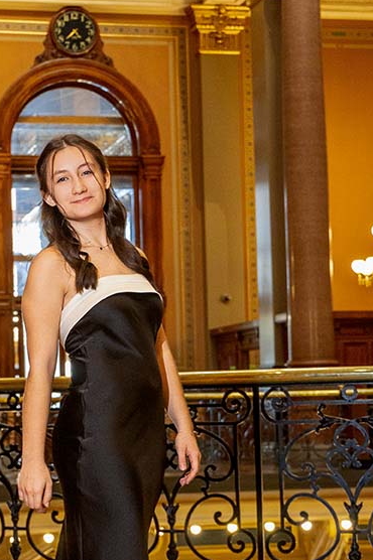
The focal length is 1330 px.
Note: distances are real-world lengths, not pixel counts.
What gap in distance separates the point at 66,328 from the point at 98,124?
14661mm

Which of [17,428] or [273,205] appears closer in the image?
[17,428]

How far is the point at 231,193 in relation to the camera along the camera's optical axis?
718 inches

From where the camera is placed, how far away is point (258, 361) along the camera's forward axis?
53.6ft

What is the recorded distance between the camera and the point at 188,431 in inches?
156

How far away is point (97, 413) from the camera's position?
3.68 m

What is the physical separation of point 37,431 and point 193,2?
15.3m

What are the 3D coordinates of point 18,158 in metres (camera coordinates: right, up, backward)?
(-2.25, 1.63, -17.80)

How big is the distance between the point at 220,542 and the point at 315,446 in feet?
14.8

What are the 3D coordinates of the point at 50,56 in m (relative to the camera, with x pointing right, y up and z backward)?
(-1.82, 3.01, -17.87)

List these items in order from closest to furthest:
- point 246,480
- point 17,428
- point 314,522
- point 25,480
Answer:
point 25,480, point 17,428, point 314,522, point 246,480

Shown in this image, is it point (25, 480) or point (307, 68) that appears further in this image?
point (307, 68)

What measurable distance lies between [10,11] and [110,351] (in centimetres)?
1474

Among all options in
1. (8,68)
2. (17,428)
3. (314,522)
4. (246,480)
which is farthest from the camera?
(8,68)

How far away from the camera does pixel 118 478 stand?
367 centimetres

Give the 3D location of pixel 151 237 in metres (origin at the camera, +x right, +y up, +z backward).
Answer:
(-0.48, 0.59, -18.23)

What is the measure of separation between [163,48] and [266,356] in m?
5.41

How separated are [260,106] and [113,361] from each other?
11594mm

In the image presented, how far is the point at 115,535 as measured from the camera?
3.66 metres

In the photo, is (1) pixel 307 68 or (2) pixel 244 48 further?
(2) pixel 244 48

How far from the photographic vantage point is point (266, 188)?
15.0 m

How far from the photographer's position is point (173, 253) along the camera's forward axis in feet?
60.0

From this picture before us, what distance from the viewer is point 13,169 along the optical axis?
1786cm
